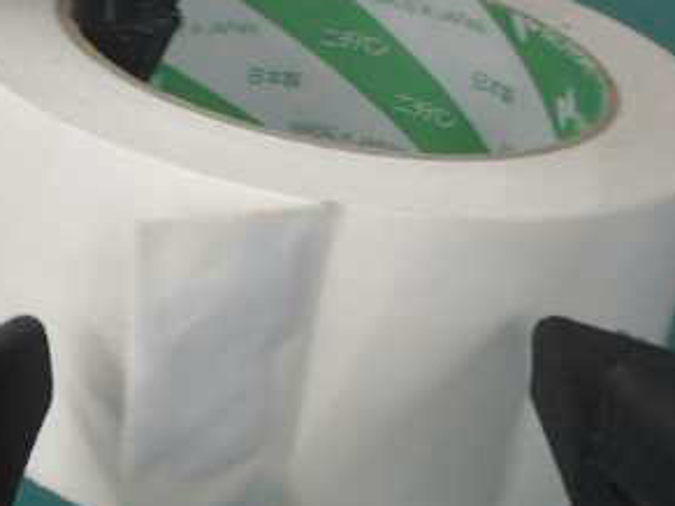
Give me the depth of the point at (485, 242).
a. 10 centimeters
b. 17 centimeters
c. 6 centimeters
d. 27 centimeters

b. 17 centimeters

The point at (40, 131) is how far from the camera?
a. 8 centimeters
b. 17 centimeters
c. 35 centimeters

b. 17 centimeters

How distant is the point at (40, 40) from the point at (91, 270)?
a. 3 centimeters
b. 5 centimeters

a. 3 centimeters

